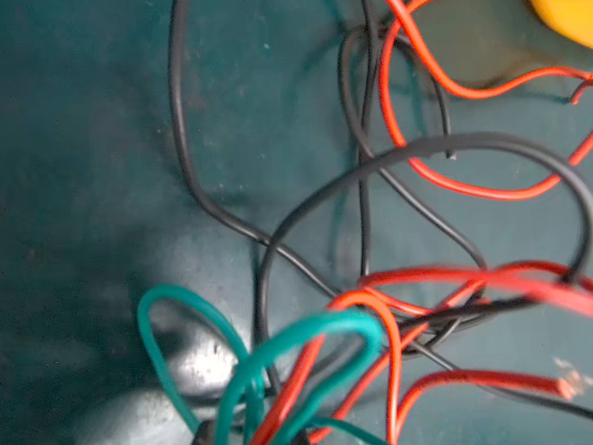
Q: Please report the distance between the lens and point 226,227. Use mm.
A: 116 mm.
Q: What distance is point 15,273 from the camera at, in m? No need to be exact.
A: 0.08 m.
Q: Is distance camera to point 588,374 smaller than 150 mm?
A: No.
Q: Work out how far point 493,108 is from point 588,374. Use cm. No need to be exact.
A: 19 cm.
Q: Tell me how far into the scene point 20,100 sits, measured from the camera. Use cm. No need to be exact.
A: 8 cm.
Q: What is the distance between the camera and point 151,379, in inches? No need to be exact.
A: 4 in.
